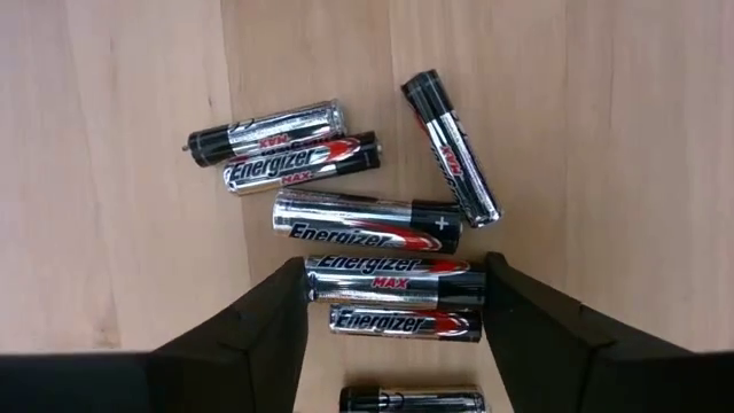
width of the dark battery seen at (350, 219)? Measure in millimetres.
~11 mm

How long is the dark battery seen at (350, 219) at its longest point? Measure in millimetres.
~45 mm

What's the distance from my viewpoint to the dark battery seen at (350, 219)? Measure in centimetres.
~8.7 cm

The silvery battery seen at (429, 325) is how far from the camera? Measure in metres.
~0.091 m

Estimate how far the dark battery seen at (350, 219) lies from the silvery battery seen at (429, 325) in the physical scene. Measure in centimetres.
~3.3 cm

